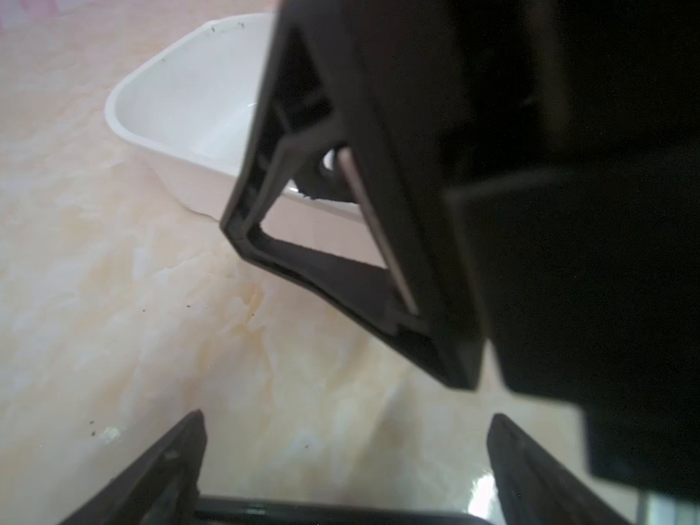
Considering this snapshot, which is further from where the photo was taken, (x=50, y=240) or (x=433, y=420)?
(x=50, y=240)

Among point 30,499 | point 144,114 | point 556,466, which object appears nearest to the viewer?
point 556,466

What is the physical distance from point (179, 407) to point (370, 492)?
0.325 ft

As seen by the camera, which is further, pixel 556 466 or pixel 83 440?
pixel 83 440

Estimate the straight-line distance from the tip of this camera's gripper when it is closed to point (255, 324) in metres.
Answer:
0.092

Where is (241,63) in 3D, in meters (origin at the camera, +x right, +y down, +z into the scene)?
(-0.092, -0.157, 0.245)

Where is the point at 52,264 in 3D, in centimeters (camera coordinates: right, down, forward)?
(-19.1, 0.1, 18.4)

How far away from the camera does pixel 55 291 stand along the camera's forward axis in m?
0.174

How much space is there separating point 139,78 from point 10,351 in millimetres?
165

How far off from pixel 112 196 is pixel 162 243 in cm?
6.5

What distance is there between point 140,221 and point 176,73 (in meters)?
0.102

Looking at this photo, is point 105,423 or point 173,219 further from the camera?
point 173,219

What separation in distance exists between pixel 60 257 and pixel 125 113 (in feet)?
0.322

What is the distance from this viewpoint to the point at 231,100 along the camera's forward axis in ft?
0.832

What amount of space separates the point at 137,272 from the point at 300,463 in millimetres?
146

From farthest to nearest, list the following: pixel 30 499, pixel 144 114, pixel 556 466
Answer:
pixel 144 114 → pixel 30 499 → pixel 556 466

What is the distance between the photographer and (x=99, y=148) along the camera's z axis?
24.2 cm

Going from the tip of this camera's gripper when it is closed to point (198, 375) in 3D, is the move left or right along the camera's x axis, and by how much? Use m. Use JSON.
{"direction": "left", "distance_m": 0.077}

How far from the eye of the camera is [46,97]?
0.279m

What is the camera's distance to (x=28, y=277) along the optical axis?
0.178 meters

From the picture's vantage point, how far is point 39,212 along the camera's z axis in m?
0.204

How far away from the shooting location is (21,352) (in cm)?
15.5

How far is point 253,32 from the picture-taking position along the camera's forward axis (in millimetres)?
234

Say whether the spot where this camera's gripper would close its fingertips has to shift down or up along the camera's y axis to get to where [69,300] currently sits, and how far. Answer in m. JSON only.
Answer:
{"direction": "up", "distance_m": 0.029}

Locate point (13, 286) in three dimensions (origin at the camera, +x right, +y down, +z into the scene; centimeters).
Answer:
(-20.6, 1.4, 17.5)

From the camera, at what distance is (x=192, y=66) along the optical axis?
215 millimetres

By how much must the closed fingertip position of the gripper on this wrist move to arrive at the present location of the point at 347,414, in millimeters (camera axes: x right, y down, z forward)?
(1, 20, 51)
